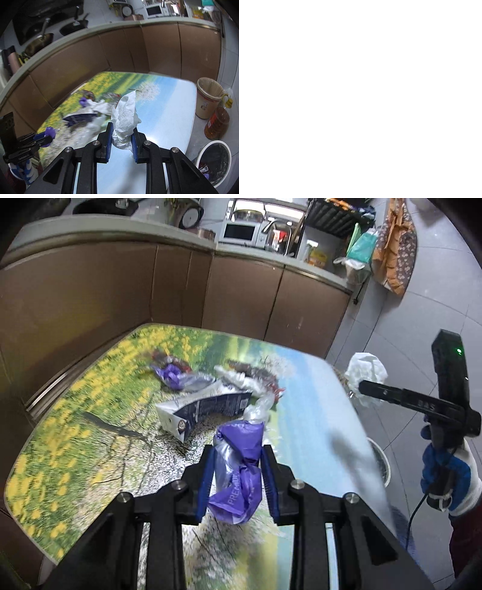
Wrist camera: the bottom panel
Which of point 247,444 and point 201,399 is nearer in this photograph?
point 247,444

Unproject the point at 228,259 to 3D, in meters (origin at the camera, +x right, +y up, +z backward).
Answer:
(-0.064, 0.884, -0.903)

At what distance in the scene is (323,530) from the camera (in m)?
0.04

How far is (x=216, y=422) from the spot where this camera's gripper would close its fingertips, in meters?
0.14

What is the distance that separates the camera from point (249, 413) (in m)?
0.25

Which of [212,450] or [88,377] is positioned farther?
[88,377]

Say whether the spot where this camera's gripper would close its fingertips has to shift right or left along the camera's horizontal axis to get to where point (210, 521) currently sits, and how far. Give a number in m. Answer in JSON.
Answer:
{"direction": "left", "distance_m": 0.029}

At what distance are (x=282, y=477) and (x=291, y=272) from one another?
1185 mm

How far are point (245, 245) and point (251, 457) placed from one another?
171.5 cm

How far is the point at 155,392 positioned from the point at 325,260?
65.57 inches

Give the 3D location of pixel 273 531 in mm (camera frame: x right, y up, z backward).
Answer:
(38, -139, -159)

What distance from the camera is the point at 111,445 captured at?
0.632 ft

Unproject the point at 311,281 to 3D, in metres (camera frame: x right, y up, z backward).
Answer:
(0.444, 0.724, -0.894)

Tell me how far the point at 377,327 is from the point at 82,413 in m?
1.25

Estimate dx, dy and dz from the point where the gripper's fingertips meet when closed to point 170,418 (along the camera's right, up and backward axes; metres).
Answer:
(-0.072, 0.016, -0.057)

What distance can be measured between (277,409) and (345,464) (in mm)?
149

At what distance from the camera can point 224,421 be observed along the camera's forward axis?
0.27 metres

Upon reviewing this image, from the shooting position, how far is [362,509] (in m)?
0.05

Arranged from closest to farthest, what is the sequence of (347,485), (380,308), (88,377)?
(347,485), (88,377), (380,308)

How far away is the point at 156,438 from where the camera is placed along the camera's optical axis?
0.720 feet

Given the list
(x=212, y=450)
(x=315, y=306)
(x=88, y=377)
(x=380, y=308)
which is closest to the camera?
(x=212, y=450)

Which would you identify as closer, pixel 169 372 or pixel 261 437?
pixel 261 437

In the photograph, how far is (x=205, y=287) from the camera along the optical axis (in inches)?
40.40

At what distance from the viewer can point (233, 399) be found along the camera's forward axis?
255 mm

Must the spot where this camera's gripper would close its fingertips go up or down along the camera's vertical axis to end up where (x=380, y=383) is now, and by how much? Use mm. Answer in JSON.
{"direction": "up", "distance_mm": 58}

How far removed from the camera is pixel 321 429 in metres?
0.29

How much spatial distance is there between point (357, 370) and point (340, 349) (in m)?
0.95
